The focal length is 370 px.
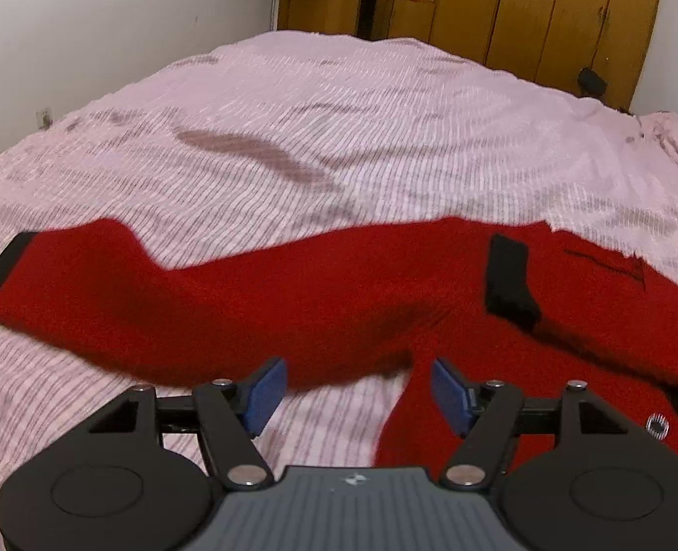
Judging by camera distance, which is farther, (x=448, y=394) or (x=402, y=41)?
(x=402, y=41)

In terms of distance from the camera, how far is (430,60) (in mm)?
1031

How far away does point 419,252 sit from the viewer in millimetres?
298

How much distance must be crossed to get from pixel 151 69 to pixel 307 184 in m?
2.152

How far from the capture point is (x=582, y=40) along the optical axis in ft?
5.933

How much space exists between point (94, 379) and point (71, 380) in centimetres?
1.8

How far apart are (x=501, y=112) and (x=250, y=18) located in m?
2.798

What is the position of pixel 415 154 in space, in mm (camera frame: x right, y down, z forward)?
(95, -154, 447)

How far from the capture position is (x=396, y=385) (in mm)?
219

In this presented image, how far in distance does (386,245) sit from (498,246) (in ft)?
0.362

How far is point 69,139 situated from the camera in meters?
0.433

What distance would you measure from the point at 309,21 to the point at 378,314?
3372 millimetres

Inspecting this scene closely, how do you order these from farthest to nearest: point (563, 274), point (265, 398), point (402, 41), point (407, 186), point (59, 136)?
point (402, 41) > point (59, 136) > point (407, 186) > point (563, 274) > point (265, 398)

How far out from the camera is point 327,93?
0.609 m

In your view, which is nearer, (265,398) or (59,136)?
(265,398)

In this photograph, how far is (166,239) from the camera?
0.986 ft

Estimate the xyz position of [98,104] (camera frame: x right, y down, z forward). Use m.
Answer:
(-0.469, -0.329, 0.551)

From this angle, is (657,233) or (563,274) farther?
(657,233)

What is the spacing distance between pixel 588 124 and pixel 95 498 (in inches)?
46.72

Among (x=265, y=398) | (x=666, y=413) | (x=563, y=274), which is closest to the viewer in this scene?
(x=265, y=398)

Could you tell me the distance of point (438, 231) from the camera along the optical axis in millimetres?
324

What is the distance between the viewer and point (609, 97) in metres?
1.992

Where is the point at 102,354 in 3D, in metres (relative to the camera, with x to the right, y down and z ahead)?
(-0.155, 0.050, 0.203)
